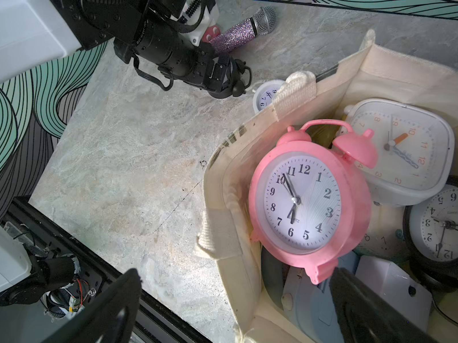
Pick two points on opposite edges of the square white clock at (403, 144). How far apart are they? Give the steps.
Actual span ≈ 9.6 cm
Opposite edges: (394, 101), (417, 203)
Apparent span = √((417 - 394)² + (203 - 101)²) = 105 px
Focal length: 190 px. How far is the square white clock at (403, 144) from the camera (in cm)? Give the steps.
Depth = focal length × actual span / apparent span = 190 × 9.6 / 105 = 17.4 cm
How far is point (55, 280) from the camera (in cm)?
41.2
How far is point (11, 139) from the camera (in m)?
0.536
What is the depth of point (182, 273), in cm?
40.0
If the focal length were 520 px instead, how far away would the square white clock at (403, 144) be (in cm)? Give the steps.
Depth = focal length × actual span / apparent span = 520 × 9.6 / 105 = 47.5 cm
